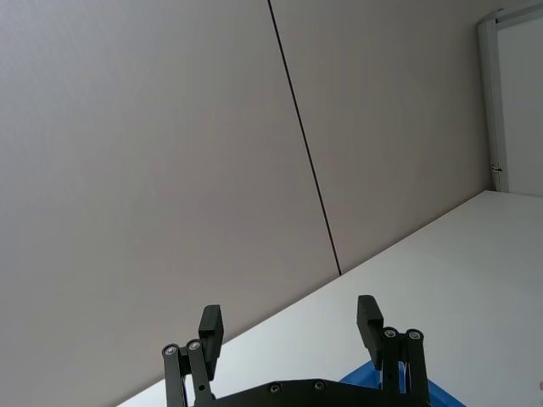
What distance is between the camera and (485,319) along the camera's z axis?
429 millimetres

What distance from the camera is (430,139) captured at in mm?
674

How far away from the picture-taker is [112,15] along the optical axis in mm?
406

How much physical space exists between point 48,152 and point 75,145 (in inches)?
1.16

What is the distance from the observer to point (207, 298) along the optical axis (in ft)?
1.702

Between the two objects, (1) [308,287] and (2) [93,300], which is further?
(1) [308,287]

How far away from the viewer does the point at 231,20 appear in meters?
0.471

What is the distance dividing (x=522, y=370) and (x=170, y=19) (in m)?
0.585

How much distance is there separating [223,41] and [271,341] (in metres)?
0.444

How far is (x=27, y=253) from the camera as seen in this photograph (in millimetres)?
404

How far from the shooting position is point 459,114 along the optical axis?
2.295 ft

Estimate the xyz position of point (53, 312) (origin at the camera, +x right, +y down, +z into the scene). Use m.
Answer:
(-0.282, 0.147, 0.426)

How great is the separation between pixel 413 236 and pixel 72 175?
23.35 inches

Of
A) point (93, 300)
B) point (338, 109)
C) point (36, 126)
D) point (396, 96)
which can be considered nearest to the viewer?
point (36, 126)

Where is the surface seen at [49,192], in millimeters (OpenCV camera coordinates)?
(-273, -7, 405)

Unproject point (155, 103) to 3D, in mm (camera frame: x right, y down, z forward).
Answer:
(-156, -126, 444)

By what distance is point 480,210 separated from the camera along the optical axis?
2.261ft

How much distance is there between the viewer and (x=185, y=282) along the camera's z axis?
499 mm

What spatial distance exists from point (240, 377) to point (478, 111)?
71.0 cm

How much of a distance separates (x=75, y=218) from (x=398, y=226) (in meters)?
0.567

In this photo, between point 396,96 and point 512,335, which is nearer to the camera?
point 512,335

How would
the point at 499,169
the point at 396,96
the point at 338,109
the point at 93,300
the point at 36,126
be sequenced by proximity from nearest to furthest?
the point at 36,126 < the point at 93,300 < the point at 338,109 < the point at 396,96 < the point at 499,169
